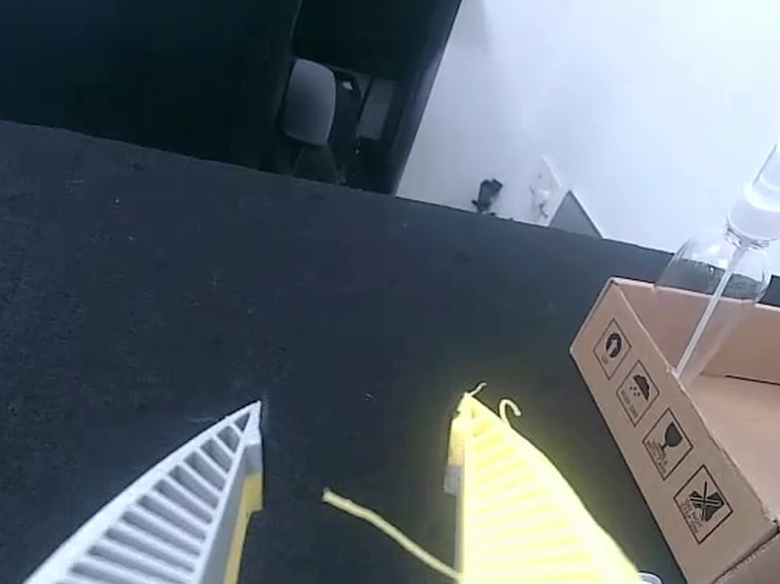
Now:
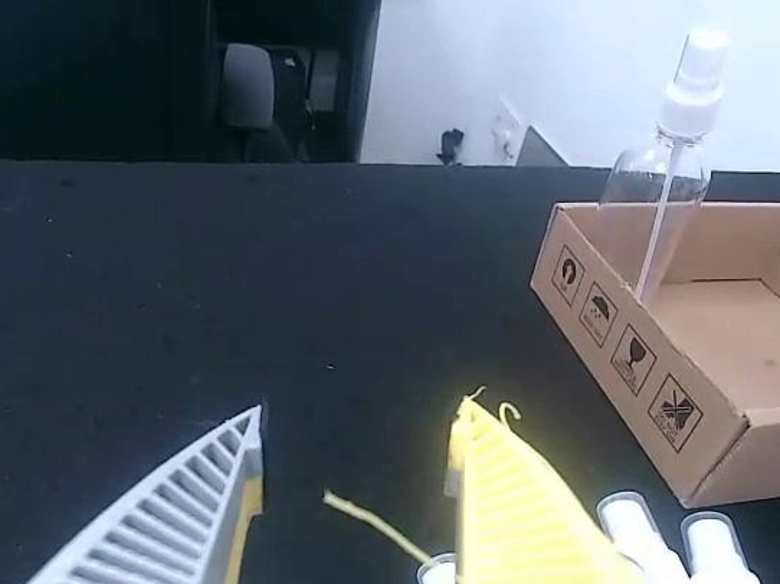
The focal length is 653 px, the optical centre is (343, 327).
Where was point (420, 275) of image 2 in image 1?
[464, 321]
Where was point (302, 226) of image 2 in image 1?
[356, 251]
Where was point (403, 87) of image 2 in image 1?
[452, 129]
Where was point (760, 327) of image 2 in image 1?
out of view
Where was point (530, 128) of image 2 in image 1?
[569, 193]
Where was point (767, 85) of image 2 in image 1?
out of view
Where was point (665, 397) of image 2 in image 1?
[695, 487]
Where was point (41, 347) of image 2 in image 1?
[94, 323]
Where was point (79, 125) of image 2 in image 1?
[145, 111]
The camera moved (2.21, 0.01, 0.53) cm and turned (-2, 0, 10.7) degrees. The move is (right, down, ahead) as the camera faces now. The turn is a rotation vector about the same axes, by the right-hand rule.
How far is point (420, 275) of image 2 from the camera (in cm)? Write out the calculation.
Match in image 1: (464, 321)
Lens distortion: small
Corrected for the turn = (464, 321) rotated by (2, 0, -10.7) degrees = (459, 276)
Disparity in x = 459 - 420 = 39 px
Pixels from centre = 459 - 343 = 116 px
Depth = (focal length · move right - pixels from centre · move ahead) / disparity = (653 · 2.21 - 116 · 0.53) / 39 = (1443.13 - 61.48) / 39 = 1381.65 / 39 = 35.4 cm
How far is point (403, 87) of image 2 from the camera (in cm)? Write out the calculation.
Match in image 1: (452, 129)
Lens distortion: small
Corrected for the turn = (452, 129) rotated by (2, 0, -10.7) degrees = (412, 87)
Disparity in x = 412 - 403 = 9 px, too small to triangulate
Depth by eye ≈ 165.5 cm
